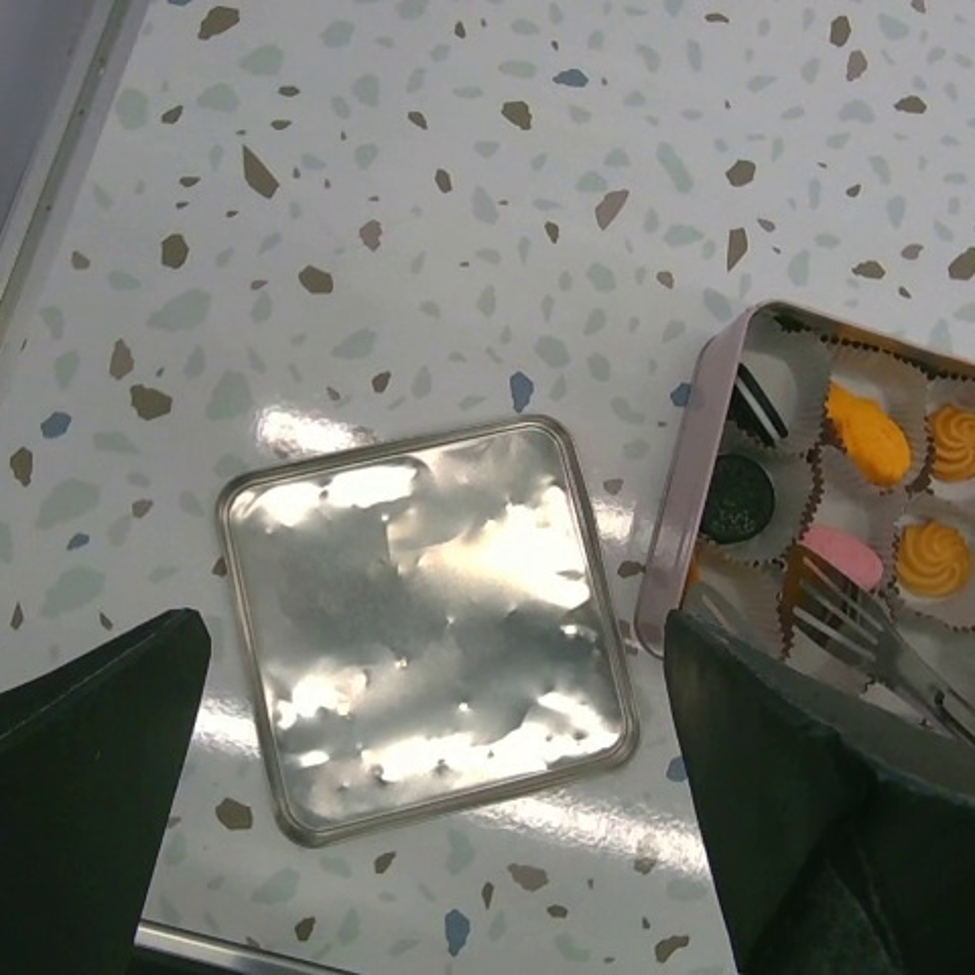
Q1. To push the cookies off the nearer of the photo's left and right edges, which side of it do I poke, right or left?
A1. left

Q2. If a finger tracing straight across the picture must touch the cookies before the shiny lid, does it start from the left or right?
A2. right

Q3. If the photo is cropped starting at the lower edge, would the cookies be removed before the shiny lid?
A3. no

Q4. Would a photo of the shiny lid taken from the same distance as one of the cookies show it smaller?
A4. no

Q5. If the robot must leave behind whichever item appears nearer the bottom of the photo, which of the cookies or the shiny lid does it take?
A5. the cookies

